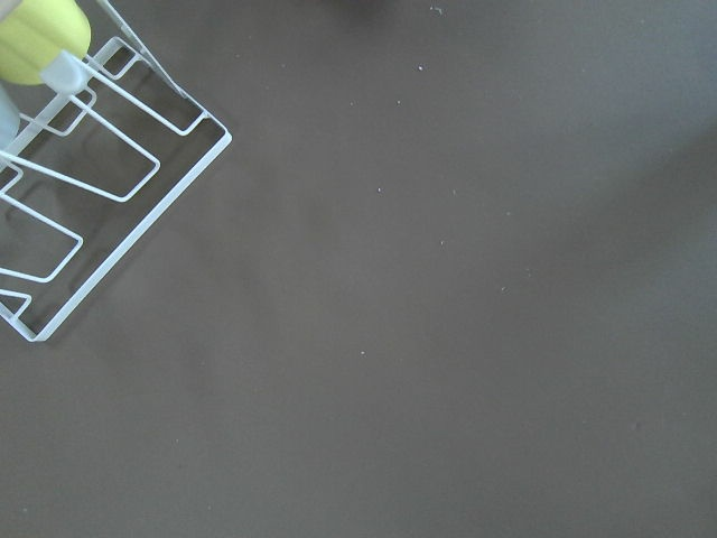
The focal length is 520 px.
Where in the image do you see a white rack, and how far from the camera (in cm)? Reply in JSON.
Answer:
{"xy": [80, 168], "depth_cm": 42.8}

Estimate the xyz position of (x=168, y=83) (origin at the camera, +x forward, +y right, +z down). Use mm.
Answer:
(432, -158, -156)

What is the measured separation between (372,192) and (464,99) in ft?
0.358

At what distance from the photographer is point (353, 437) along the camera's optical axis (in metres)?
0.399

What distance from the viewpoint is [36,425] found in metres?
0.404

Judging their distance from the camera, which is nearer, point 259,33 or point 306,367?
point 306,367

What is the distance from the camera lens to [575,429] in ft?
1.301

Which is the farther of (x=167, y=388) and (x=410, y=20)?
(x=410, y=20)

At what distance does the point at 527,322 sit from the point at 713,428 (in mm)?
161

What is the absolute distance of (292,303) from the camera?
41.2 cm

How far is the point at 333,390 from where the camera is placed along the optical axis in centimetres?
40.3

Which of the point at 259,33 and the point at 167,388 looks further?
the point at 259,33

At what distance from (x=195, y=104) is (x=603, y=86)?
33.6 cm

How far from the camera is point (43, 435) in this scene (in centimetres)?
40.3

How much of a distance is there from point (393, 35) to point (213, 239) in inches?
8.94

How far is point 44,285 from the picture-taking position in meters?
0.417

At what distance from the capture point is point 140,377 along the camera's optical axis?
0.407m

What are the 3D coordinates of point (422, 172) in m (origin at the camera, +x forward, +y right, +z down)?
(0.423, 0.052, -0.081)
